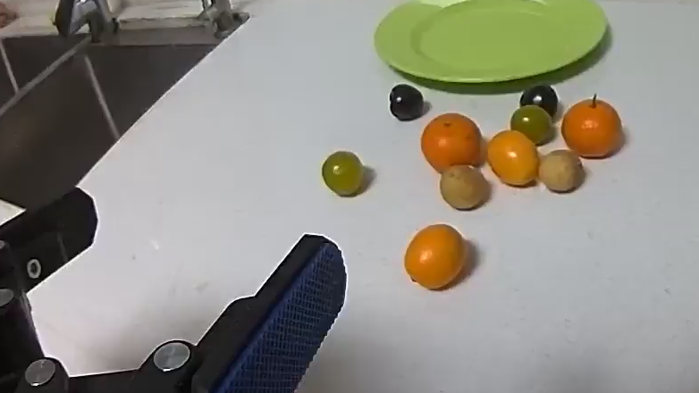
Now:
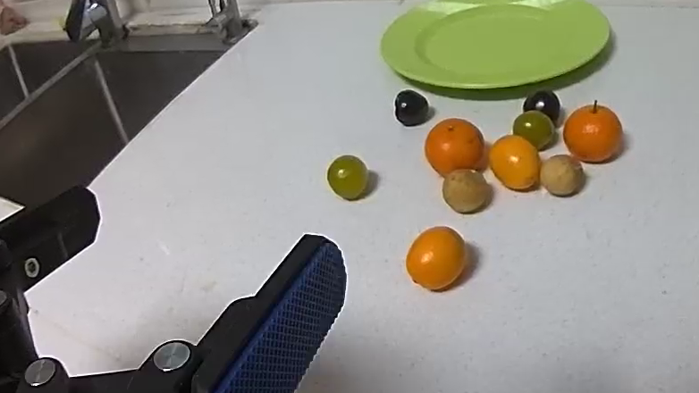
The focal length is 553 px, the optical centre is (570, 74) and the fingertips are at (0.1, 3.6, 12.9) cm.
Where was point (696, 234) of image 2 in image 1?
[697, 232]
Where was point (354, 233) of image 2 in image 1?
[351, 231]
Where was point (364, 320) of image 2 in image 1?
[363, 320]
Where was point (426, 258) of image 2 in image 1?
[425, 256]
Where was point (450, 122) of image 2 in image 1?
[447, 117]
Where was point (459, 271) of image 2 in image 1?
[458, 269]
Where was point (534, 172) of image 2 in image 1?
[532, 168]
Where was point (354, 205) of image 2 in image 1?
[350, 202]
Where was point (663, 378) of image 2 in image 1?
[669, 379]
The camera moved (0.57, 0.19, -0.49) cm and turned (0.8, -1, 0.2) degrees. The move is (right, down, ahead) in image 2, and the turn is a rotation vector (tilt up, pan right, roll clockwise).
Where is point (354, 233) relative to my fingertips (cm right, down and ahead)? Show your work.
Match in image 1: (351, 231)
Lens distortion: too large to triangulate
Depth by eye ≈ 30.5 cm
Right of the camera ≈ -13.0 cm
Down from the camera ≈ 9.6 cm
From the fingertips = (right, down, depth) − fingertips = (-13.0, 9.6, 30.5) − (0.1, 3.6, 12.9) = (-13.1, 6.0, 17.6) cm
Would closing now pinch that exact spot? no
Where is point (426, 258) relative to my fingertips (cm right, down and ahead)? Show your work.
Match in image 1: (425, 256)
Lens distortion: too large to triangulate
Depth by eye ≈ 26.2 cm
Right of the camera ≈ -7.3 cm
Down from the camera ≈ 9.3 cm
From the fingertips = (right, down, depth) − fingertips = (-7.3, 9.3, 26.2) − (0.1, 3.6, 12.9) = (-7.4, 5.7, 13.3) cm
Would closing now pinch that exact spot? no
